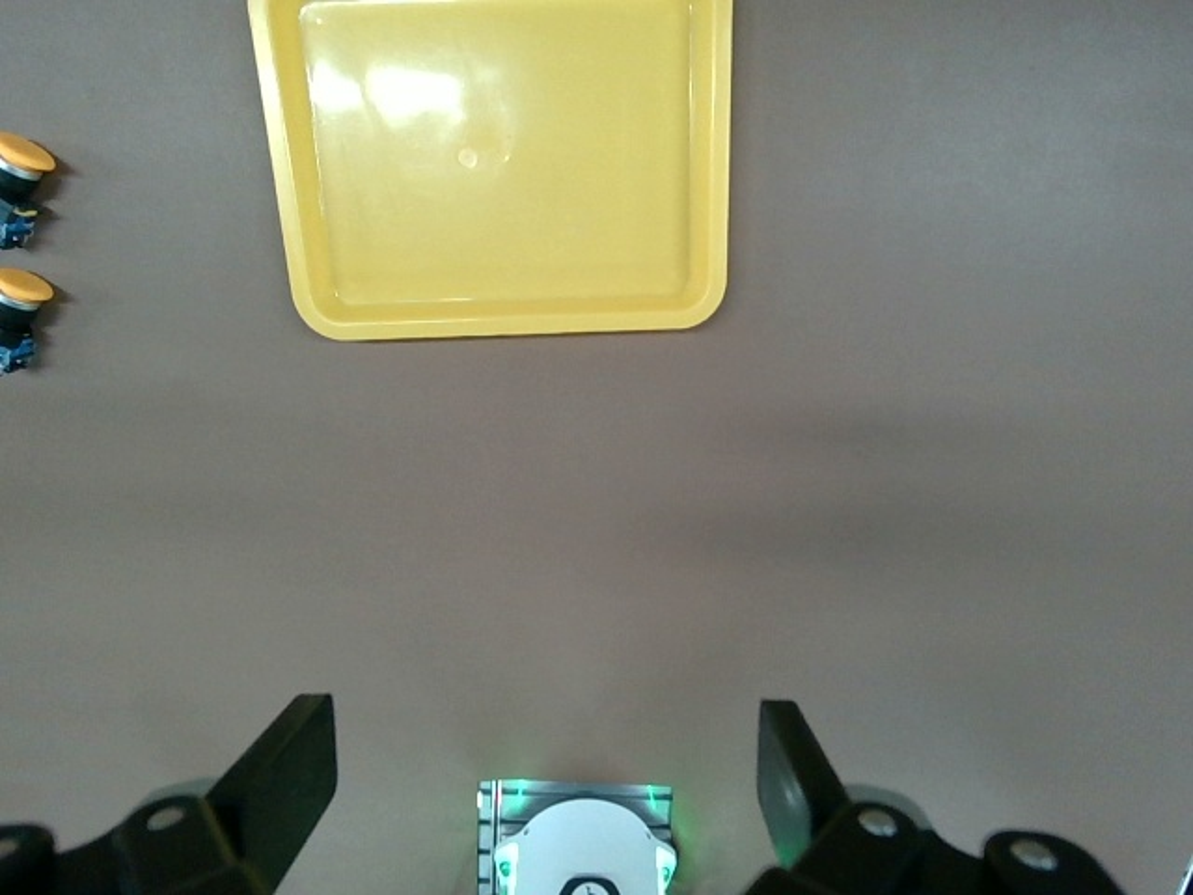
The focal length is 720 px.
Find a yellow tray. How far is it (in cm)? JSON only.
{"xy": [506, 168], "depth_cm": 55.0}
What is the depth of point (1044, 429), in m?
0.623
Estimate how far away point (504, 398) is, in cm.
60.4
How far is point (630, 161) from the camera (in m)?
0.551
